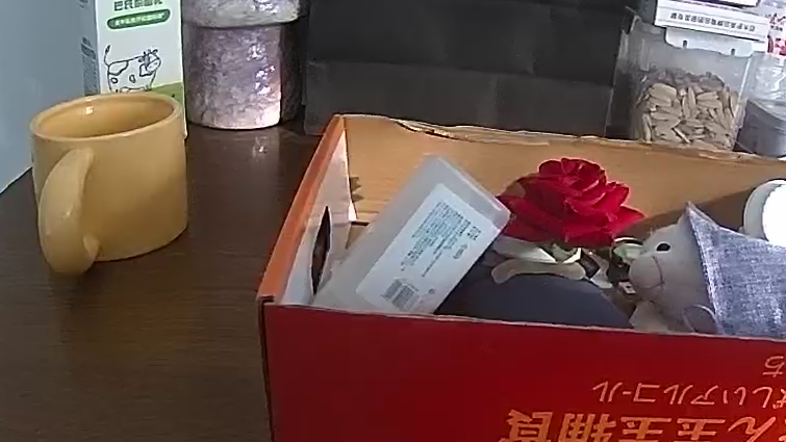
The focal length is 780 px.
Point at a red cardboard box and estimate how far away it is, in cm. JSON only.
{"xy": [644, 427], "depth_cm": 28.6}
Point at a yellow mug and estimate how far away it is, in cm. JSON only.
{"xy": [116, 188], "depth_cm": 39.2}
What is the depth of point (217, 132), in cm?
62.0
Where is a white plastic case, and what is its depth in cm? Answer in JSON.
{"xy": [426, 248], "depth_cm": 31.0}
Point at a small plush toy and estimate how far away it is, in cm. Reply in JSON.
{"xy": [661, 260], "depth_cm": 36.9}
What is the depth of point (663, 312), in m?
0.37
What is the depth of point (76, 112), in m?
0.43
